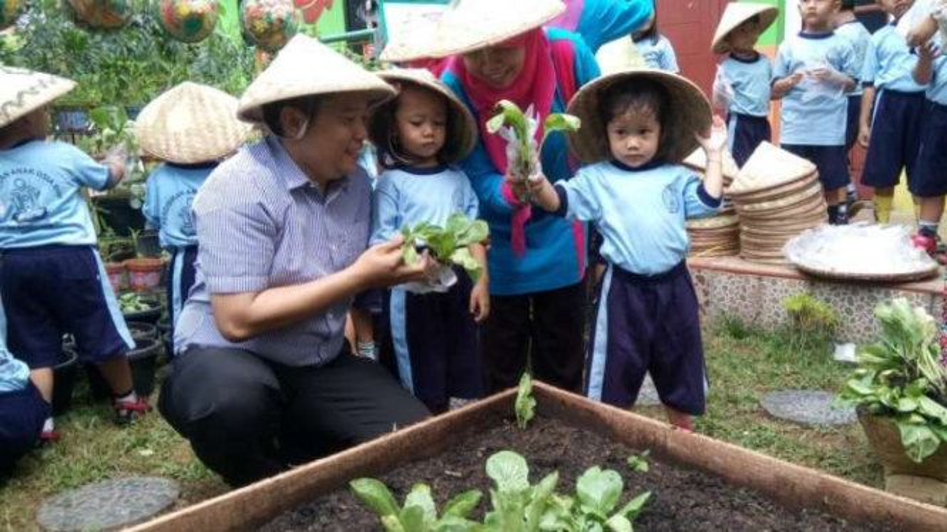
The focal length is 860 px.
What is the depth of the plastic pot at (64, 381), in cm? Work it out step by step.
Edge pixels: (68, 347), (60, 414)
Actual size ~ 29.4 cm
Apparent size = sqrt((68 - 60)**2 + (414 - 347)**2) = 67 px
Distance = focal length * actual size / apparent size = 860 * 29.4 / 67 = 377.4 cm
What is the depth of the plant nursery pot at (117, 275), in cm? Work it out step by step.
Edge pixels: (112, 262), (120, 292)
Actual size ~ 17.2 cm
Apparent size = sqrt((120 - 112)**2 + (292 - 262)**2) = 31 px
Distance = focal length * actual size / apparent size = 860 * 17.2 / 31 = 477.2 cm
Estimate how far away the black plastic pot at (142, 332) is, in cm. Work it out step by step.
Edge pixels: (129, 331), (158, 329)
Actual size ~ 14.2 cm
Apparent size = sqrt((158 - 129)**2 + (331 - 329)**2) = 29 px
Distance = focal length * actual size / apparent size = 860 * 14.2 / 29 = 421.1 cm
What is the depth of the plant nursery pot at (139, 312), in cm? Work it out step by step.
Edge pixels: (120, 309), (162, 314)
Actual size ~ 21.6 cm
Apparent size = sqrt((162 - 120)**2 + (314 - 309)**2) = 42 px
Distance = focal length * actual size / apparent size = 860 * 21.6 / 42 = 442.3 cm
